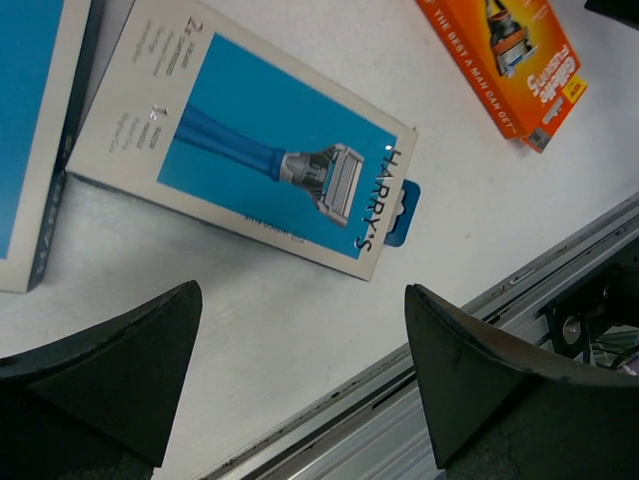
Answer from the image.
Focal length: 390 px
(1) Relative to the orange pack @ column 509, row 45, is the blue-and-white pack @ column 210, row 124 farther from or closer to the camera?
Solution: Closer
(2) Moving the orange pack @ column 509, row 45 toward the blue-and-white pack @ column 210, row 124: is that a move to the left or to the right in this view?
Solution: Left
